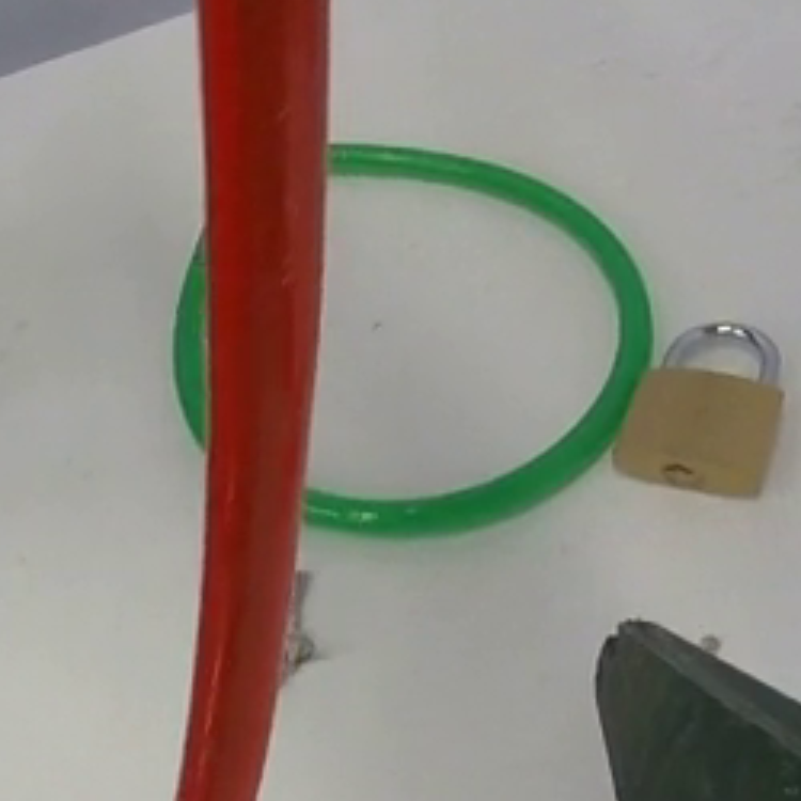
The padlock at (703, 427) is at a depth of 16 in.
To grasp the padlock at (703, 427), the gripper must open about 2 in.
